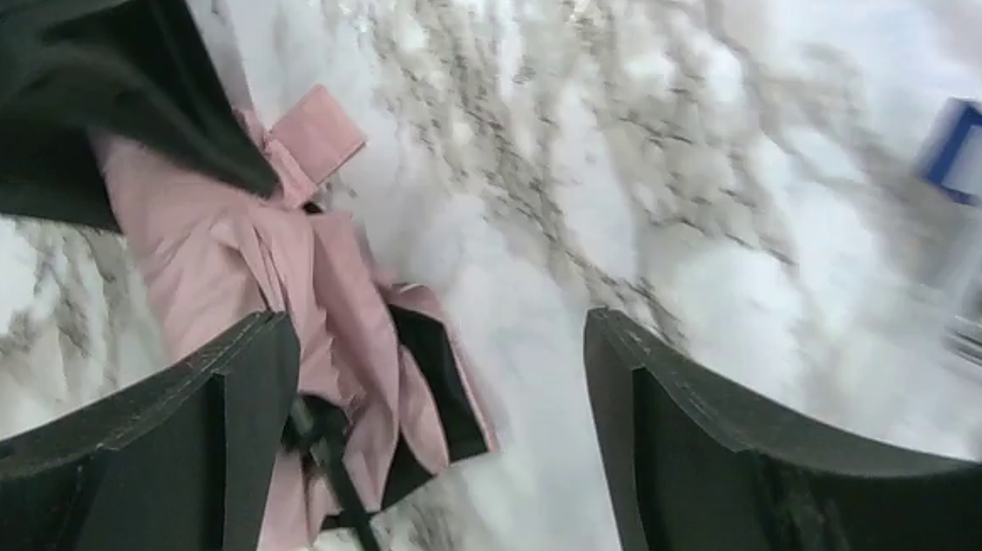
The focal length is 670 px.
Would you say the pink fabric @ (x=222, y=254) is less than 0.17 meters from the gripper's fingertips? Yes.
